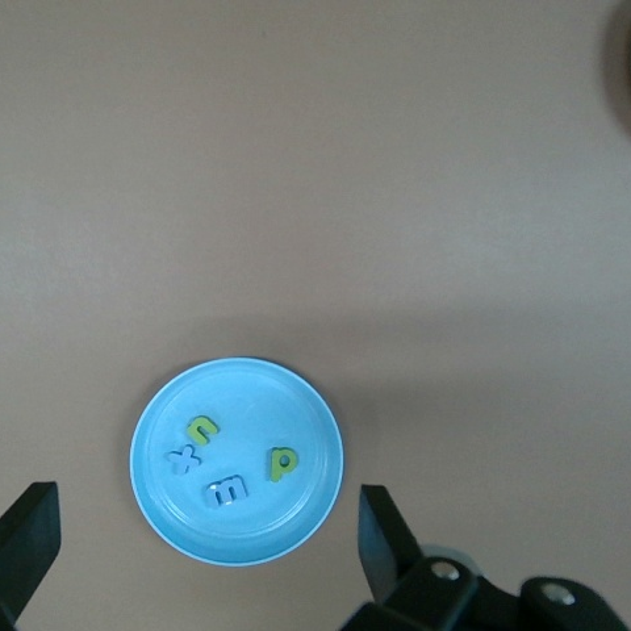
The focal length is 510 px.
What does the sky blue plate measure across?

19.8 cm

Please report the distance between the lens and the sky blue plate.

49.7 cm

